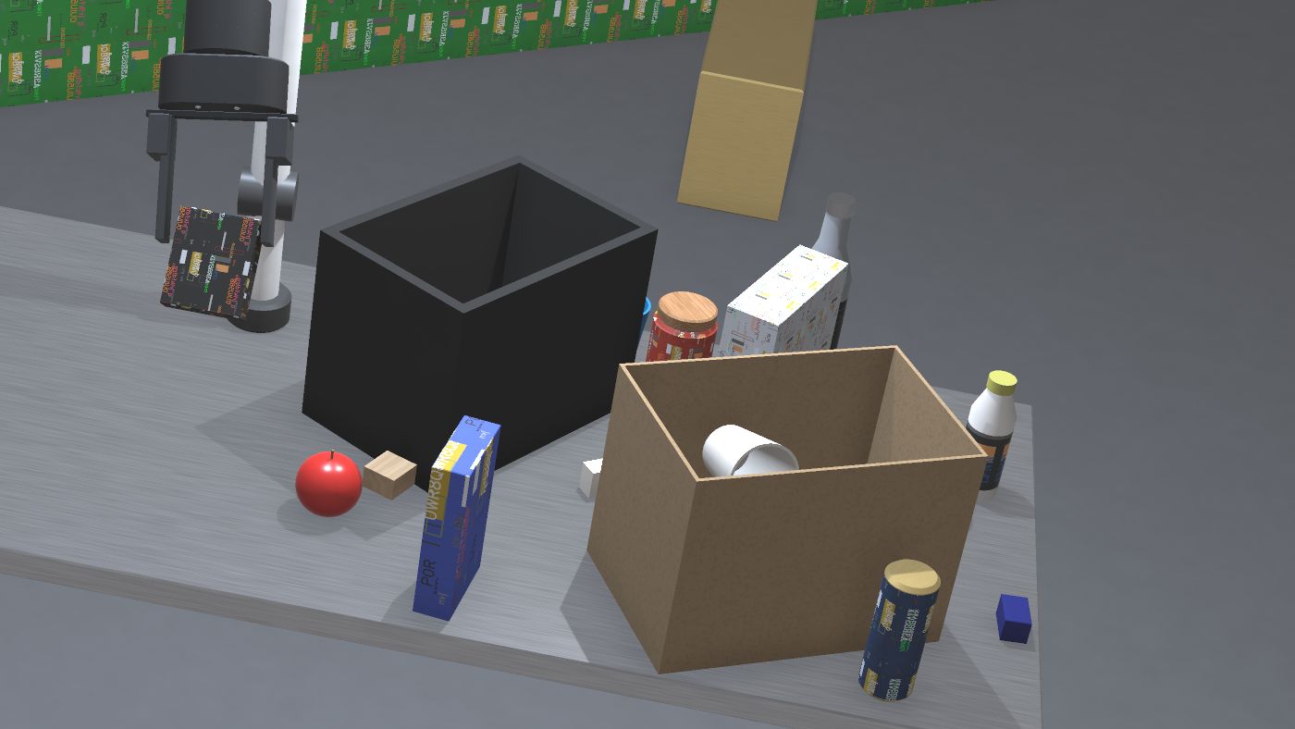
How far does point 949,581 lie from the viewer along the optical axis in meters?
2.471

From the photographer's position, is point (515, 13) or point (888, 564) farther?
point (515, 13)

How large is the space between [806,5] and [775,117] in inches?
17.44

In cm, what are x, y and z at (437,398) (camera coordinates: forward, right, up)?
(253.8, -20.8, -3.4)

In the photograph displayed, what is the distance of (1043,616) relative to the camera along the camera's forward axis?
409.8cm

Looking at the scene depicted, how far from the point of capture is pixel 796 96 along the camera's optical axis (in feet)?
16.381

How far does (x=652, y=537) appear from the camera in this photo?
238.8 centimetres

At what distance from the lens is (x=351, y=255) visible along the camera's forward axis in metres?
2.554

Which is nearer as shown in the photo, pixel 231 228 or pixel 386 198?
pixel 231 228

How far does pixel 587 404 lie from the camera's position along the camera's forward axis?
2.734 metres

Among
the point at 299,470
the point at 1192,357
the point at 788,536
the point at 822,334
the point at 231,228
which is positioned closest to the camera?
the point at 231,228

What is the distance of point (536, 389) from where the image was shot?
2639 mm

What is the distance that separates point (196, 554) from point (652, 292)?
7.962ft

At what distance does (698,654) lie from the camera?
2.401 meters

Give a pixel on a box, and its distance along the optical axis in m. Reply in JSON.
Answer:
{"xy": [212, 264], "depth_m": 2.204}

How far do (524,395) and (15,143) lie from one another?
2584 millimetres

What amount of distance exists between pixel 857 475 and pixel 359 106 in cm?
311.1

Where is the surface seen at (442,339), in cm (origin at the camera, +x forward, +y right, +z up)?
(250.6, -20.1, 2.5)
